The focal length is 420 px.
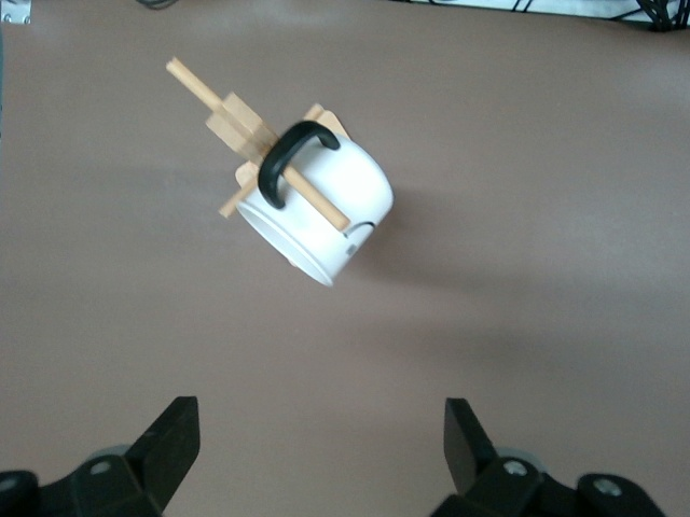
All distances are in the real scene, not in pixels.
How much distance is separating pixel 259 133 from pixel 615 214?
51.3cm

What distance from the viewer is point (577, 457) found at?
57.6 centimetres

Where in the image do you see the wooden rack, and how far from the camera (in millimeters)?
[243, 124], 244 millimeters

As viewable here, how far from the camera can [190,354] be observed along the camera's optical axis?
1.967 feet

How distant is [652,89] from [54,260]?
0.862m

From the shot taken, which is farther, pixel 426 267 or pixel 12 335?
pixel 12 335

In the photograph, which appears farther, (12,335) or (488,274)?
(12,335)

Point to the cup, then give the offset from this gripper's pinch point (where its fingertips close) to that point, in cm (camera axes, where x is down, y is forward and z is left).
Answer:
[356,187], offset (-11.6, 13.8, -1.6)

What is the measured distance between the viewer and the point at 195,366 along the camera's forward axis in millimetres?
600

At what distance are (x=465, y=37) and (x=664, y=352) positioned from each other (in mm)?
506

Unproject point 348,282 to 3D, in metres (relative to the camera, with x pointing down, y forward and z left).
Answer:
(0.027, 0.582, 0.000)

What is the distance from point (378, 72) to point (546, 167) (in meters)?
0.260

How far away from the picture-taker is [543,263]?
56.6 cm

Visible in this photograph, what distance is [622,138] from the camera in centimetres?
55.2

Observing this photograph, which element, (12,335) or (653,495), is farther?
(12,335)

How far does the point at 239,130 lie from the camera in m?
0.244

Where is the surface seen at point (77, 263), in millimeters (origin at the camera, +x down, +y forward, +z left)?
(0, 602, 394)

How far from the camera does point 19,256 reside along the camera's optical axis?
1.990ft

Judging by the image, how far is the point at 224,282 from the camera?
0.591 meters
